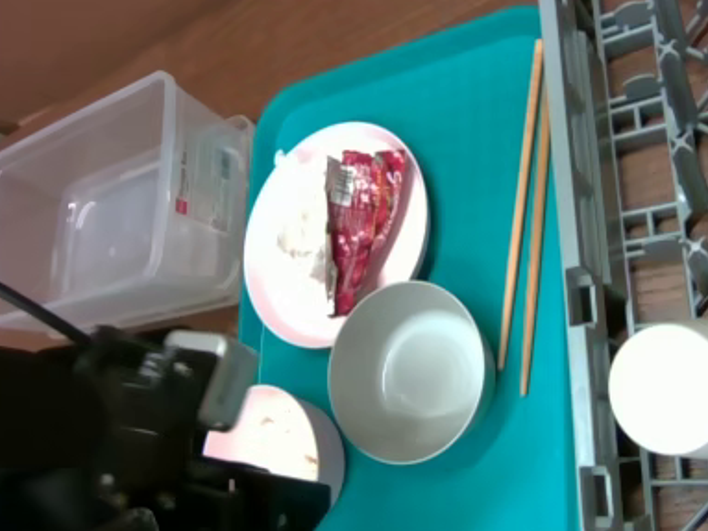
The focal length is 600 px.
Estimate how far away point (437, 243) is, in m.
0.451
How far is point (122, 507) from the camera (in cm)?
24.6
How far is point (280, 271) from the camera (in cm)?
51.4
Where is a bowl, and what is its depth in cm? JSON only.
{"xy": [411, 374], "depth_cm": 43.8}
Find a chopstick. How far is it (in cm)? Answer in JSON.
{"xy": [509, 287], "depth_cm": 41.0}
